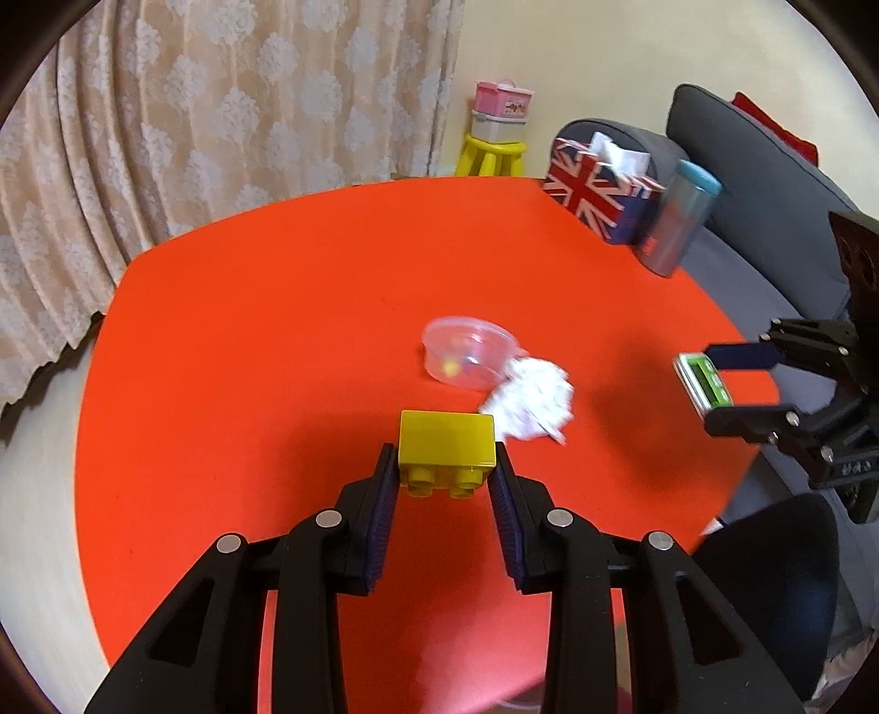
**Question:** At a constant speed, which of the yellow toy brick at column 446, row 448 or the grey-blue tumbler at column 679, row 220 would the camera reach later if heading straight for it?
**Answer:** the grey-blue tumbler

**Question:** If the grey-blue tumbler at column 679, row 220 were knocked directly away from the yellow toy brick at column 446, row 448, would it slide toward the right or left edge of the picture?
**Answer:** right

**Question:** If we cropped this photo down to only its right half, would the grey-blue tumbler at column 679, row 220 still be in it?
**Answer:** yes

**Question:** If a photographer sorted just the grey-blue tumbler at column 679, row 220 and the crumpled white tissue at column 530, row 399 into near and far layers, would the crumpled white tissue at column 530, row 399 go in the background or the foreground?
**Answer:** the foreground

